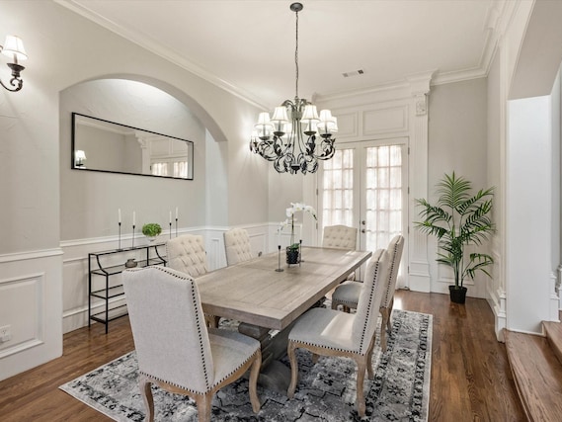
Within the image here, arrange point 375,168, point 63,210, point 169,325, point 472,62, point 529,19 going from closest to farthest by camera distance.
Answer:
point 169,325 → point 529,19 → point 63,210 → point 472,62 → point 375,168

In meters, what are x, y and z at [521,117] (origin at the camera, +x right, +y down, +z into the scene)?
(2.17, -0.85, 2.95)

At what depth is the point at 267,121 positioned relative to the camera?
3.15 m

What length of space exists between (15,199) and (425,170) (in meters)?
4.84

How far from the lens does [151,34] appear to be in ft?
11.0

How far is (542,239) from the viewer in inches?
114

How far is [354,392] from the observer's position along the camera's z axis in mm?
2229

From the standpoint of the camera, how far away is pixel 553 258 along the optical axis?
3192 millimetres

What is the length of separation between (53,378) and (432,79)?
5564 millimetres

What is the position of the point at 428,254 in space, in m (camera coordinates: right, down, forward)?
(2.17, 0.64, 4.78)

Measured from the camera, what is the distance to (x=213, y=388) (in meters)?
1.66

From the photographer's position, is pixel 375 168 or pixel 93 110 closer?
pixel 93 110

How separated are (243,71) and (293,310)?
143 inches

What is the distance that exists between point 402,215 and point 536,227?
206cm

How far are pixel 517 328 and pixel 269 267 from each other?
2.32m

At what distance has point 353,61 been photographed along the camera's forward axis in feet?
13.7

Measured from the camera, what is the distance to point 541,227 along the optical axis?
9.47 feet

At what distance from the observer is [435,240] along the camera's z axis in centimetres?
475

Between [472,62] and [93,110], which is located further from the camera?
[472,62]

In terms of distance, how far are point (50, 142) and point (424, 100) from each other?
4.67m

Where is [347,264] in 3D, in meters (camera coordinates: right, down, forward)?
(0.62, 0.51, 3.04)

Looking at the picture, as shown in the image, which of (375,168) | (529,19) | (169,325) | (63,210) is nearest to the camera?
(169,325)

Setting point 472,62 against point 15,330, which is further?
point 472,62
